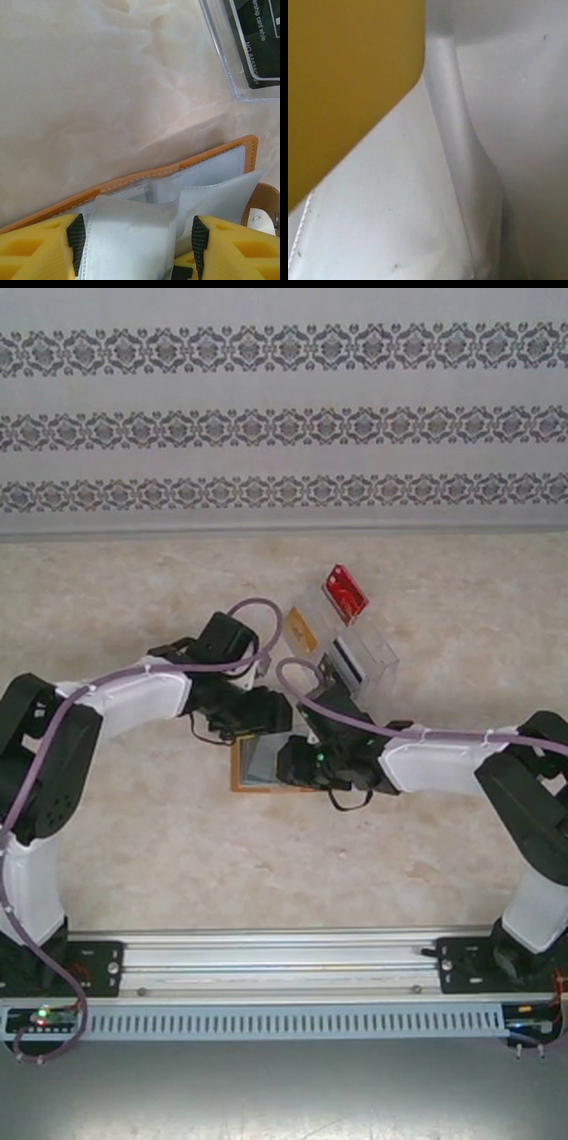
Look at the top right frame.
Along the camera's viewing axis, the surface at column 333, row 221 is 12.0 centimetres out.
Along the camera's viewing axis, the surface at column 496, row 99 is 8.8 centimetres out.
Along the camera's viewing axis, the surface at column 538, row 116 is 8.3 centimetres out.
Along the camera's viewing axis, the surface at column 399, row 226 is 10.7 centimetres out.
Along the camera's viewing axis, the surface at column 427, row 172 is 9.9 centimetres out.
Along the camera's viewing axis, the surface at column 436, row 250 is 10.1 centimetres out.
